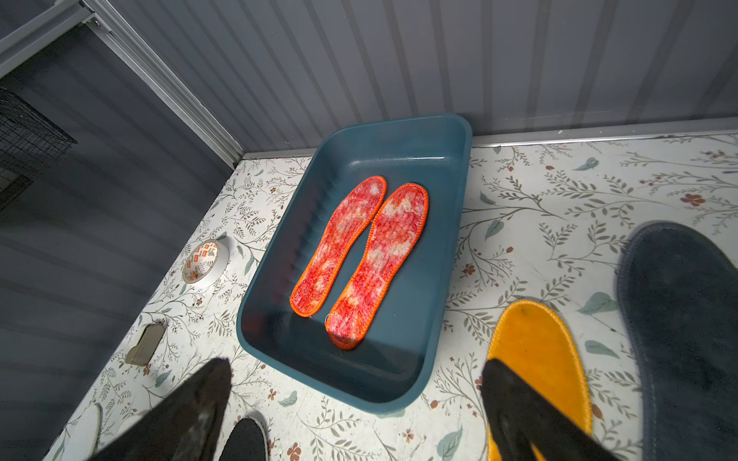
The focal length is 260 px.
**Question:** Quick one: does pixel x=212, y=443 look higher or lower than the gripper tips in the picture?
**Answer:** Pixel x=212, y=443 is lower in the picture.

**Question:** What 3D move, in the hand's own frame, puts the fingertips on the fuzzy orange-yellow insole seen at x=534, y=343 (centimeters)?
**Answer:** Move the gripper 17.0 cm to the right, 11.8 cm down and 11.5 cm forward.

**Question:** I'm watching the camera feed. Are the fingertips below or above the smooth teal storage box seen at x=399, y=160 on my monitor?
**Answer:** The fingertips appear below the smooth teal storage box seen at x=399, y=160 in the picture.

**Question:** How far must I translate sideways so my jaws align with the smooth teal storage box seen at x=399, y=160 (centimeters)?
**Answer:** Should be 6.7 cm to the right.

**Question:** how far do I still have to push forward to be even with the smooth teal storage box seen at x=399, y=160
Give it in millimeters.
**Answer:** Around 377 mm to go.

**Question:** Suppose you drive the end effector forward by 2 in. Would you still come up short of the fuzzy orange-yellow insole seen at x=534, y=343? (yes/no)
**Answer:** Yes.

